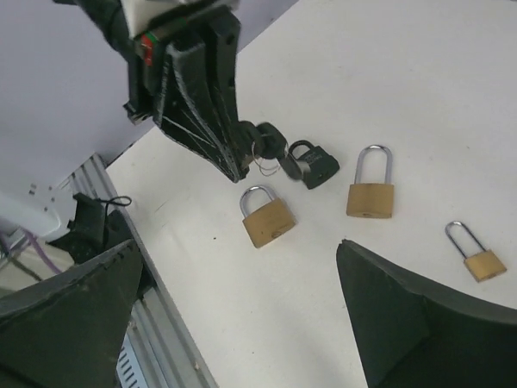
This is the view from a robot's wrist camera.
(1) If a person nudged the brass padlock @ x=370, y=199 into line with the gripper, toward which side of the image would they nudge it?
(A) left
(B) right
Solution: (A) left
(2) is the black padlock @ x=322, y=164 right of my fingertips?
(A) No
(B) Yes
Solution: (B) Yes
